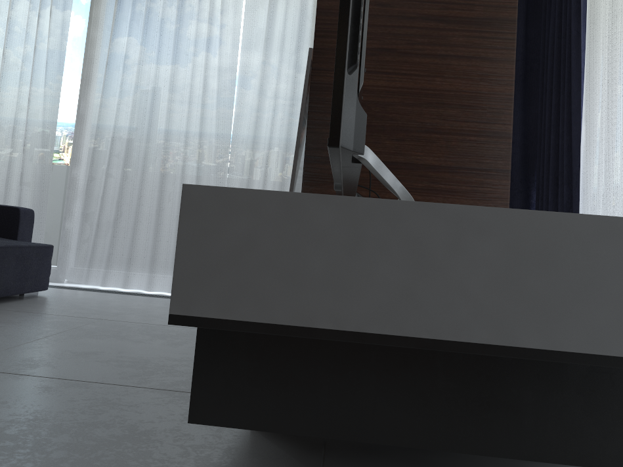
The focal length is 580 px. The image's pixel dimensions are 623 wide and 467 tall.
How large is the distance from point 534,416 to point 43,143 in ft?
13.1

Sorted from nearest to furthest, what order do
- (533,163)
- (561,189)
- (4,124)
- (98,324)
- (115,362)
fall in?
1. (115,362)
2. (98,324)
3. (561,189)
4. (533,163)
5. (4,124)

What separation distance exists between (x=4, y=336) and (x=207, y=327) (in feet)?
5.47

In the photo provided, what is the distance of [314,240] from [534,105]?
3505 mm

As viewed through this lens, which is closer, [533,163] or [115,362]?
[115,362]

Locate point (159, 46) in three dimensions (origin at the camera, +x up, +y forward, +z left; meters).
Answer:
(1.33, 4.02, 1.09)

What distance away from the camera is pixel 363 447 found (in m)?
1.32

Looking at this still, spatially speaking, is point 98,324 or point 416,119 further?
point 98,324

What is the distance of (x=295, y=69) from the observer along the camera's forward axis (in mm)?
3931

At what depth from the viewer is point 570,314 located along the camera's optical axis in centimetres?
80

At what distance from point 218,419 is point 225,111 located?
10.6 feet

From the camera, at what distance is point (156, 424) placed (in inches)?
52.9

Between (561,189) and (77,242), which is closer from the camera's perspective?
(561,189)

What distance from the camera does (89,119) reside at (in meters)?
4.06

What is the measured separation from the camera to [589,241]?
2.64ft

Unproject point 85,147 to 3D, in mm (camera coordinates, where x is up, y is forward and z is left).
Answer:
(613, 4065, 1609)

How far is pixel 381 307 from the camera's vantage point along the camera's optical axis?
82cm

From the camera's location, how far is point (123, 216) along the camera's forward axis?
13.2 ft

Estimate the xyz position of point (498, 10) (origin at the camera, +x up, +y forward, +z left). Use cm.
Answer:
(88, 223, -74)

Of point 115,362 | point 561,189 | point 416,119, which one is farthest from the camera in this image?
point 561,189

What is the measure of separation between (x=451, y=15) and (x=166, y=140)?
92.2 inches

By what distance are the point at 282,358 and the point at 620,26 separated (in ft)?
9.23

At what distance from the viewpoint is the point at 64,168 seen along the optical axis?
4.21 metres
